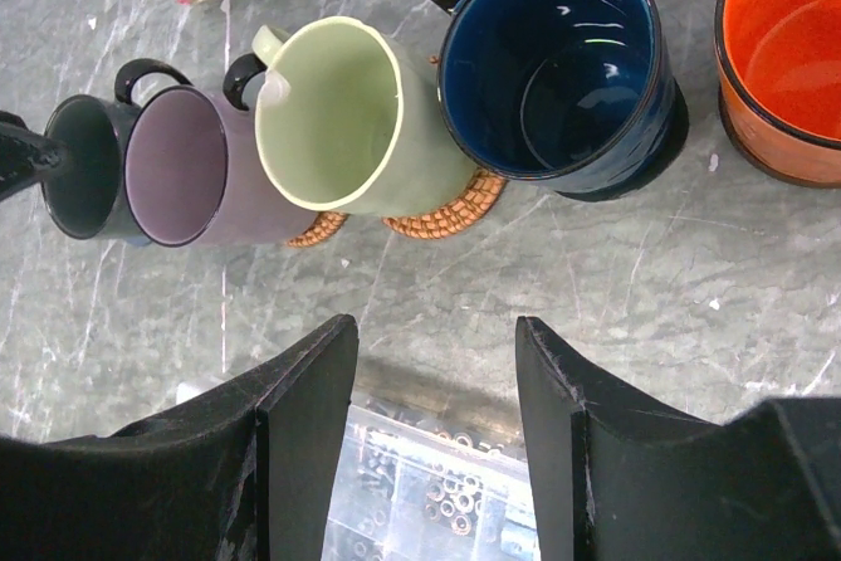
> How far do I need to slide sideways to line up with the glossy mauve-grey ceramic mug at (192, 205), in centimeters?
Left: 15.8 cm.
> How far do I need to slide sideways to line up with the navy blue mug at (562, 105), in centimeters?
Right: 6.1 cm.
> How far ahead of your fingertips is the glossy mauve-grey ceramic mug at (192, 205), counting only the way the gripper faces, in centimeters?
15.9 cm.
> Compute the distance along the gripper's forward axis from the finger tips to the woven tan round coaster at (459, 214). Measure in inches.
5.5 in.
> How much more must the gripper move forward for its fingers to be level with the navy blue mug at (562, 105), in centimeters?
16.4 cm.
